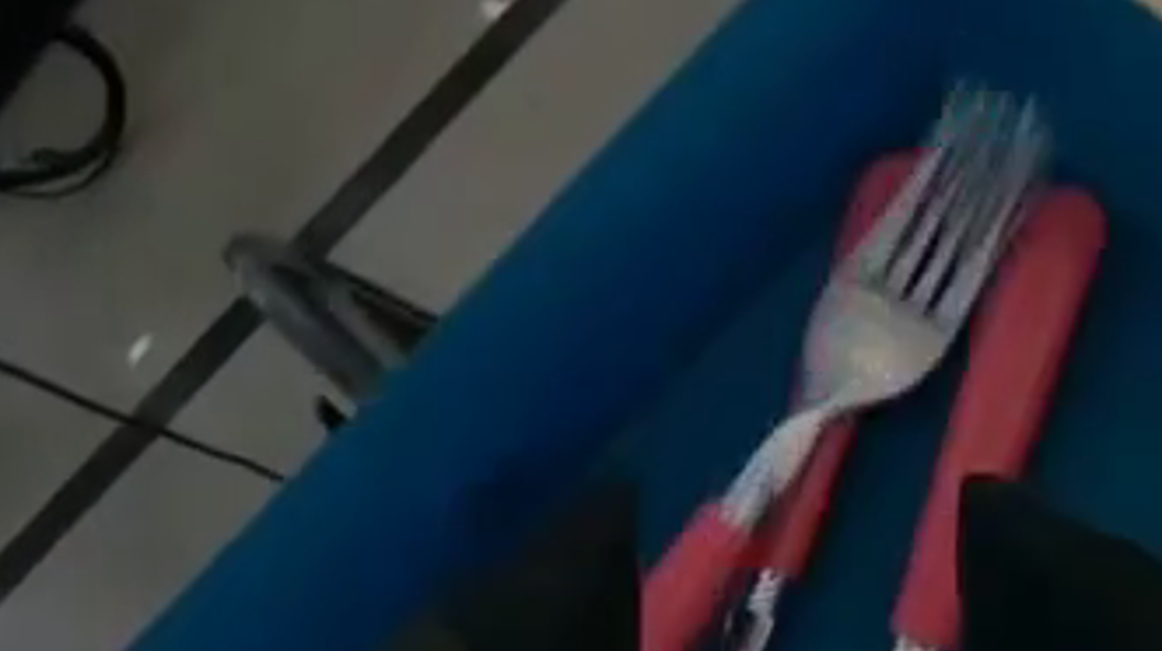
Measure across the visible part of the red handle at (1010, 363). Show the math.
Real size ≈ 9.5 cm
Opposite edges: (912, 637), (1073, 189)
Apparent size = √((1073 − 912)² + (637 − 189)²) = 476 px
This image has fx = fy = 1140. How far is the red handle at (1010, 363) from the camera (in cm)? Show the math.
Distance = focal length × real size / apparent size = 1140 × 9.5 / 476 = 22.8 cm
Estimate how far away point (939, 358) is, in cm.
23.0
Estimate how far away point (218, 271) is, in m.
1.612
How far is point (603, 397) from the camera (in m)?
0.254
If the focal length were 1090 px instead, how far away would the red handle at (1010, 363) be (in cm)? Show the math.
Distance = focal length × real size / apparent size = 1090 × 9.5 / 476 = 21.8 cm
